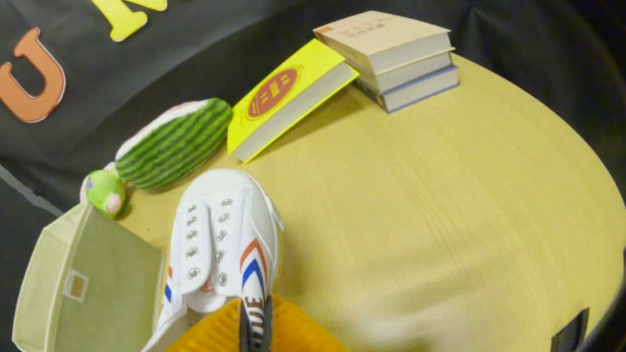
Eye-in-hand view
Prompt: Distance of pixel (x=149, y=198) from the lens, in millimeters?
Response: about 501 mm

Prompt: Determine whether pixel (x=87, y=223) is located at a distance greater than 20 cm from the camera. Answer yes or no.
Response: yes

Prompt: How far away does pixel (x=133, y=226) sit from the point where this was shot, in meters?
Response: about 0.437 m

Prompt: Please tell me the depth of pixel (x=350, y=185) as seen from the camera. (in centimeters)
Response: about 35.8 cm

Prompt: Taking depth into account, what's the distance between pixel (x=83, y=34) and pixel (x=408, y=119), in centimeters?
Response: about 81.2 cm

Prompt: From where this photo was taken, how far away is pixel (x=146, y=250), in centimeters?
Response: about 33.2 cm

